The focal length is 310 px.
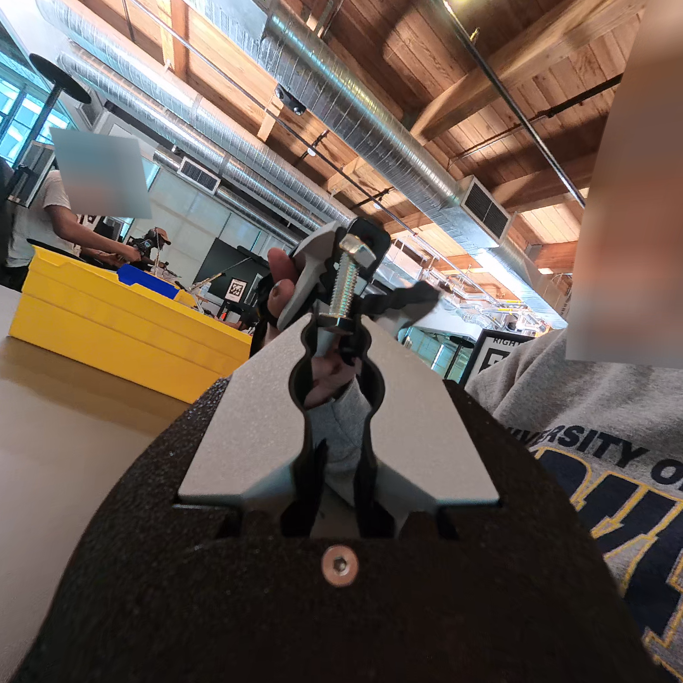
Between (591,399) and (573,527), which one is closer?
(573,527)

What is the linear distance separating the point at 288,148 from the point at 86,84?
2.956 meters

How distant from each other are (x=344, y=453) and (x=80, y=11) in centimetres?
552.4

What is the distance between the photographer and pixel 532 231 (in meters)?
4.247

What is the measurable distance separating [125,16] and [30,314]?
574.8cm

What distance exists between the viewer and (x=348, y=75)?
2.465 metres

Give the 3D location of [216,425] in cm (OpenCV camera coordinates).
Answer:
(-3.2, 2.2, 7.8)

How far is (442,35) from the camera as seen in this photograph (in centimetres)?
256.8

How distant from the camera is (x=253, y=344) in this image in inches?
10.28

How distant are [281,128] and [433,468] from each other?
551.3cm

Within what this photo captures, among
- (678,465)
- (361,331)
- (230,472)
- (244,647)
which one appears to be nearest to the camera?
(244,647)

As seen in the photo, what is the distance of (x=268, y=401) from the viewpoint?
0.086 metres

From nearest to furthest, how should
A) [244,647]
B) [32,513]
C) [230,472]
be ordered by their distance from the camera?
1. [244,647]
2. [230,472]
3. [32,513]

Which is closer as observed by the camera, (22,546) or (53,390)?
(22,546)

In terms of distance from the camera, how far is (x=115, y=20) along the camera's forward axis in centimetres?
401.2

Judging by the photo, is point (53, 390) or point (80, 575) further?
point (53, 390)

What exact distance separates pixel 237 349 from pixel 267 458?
1.141 feet

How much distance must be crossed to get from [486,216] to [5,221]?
142.33 inches

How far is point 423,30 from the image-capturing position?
8.506 ft

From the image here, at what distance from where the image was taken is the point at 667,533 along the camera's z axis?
0.205 meters

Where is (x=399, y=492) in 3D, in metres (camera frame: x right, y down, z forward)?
(0.013, 0.033, 0.068)

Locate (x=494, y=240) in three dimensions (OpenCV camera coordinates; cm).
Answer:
(157.6, -103.5, 330.5)

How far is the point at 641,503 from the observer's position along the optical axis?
227 mm
